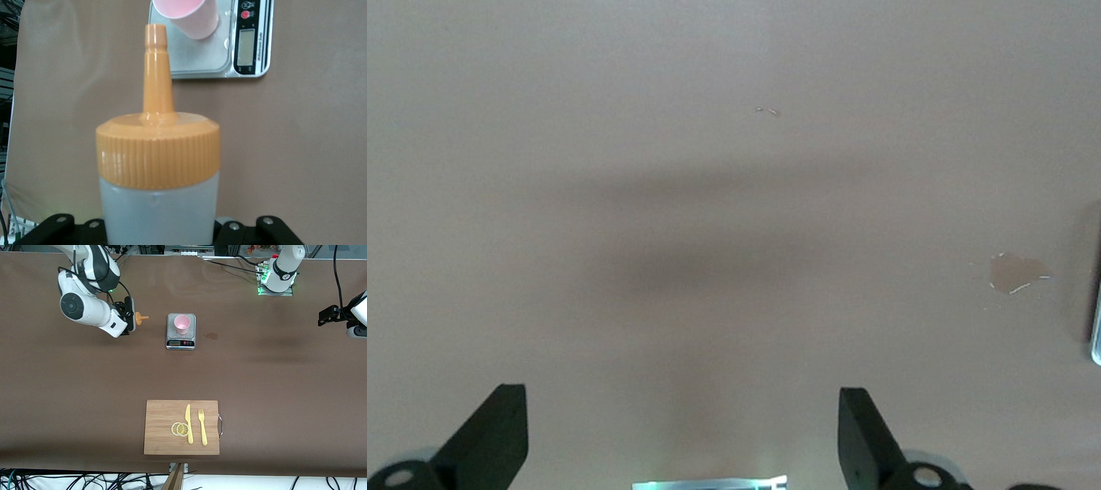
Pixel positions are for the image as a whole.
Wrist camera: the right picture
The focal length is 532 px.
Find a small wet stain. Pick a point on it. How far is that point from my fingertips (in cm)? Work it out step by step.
Where the fingertips would meet: pixel (685, 399), depth ≈ 16.4 cm
Small wet stain: pixel (1015, 270), depth ≈ 59.4 cm
Forward = object depth - fingertip depth = 59.4 - 16.4 = 43.0 cm
Right of the fingertips ≈ 34.5 cm
Down from the fingertips ≈ 1.8 cm
Distance = √(forward² + right² + down²) = √(43.0² + 34.5² + 1.8²) = 55.2 cm
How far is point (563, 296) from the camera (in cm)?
59.3
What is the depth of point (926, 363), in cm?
62.4
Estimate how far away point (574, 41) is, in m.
0.52
